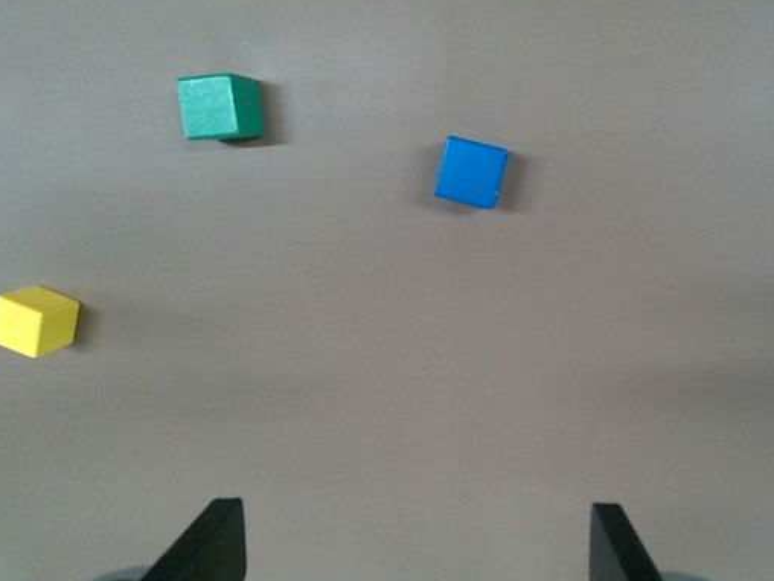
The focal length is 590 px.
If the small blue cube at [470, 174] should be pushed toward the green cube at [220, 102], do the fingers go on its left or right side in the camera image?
Right
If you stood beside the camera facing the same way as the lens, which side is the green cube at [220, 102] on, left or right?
Left
